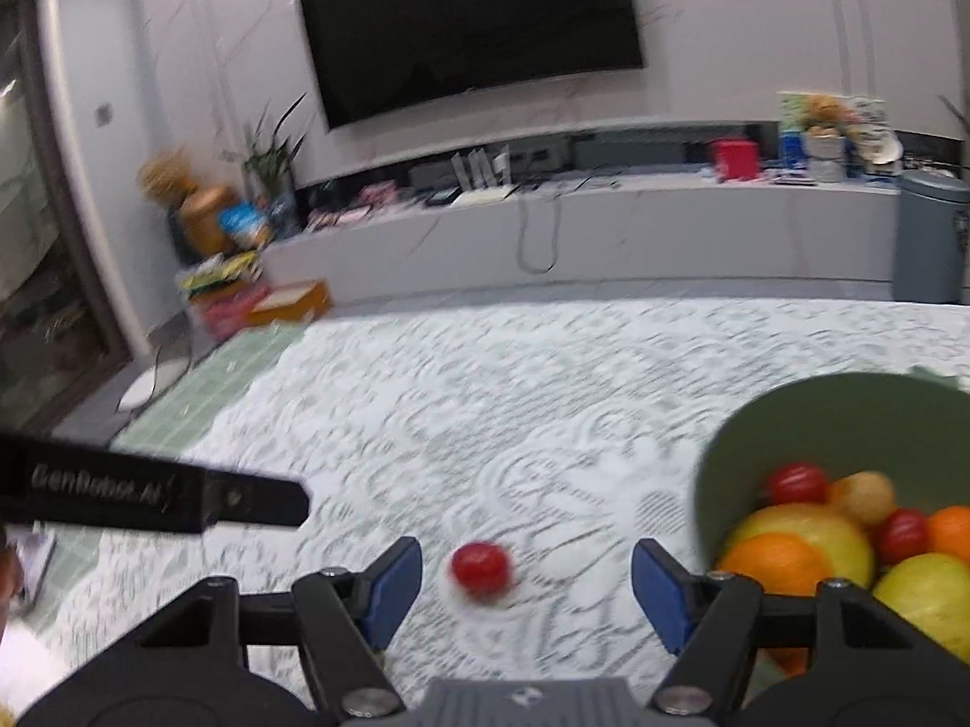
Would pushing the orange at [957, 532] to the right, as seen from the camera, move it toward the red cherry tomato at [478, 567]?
No.

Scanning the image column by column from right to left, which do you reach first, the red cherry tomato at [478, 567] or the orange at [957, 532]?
The orange.

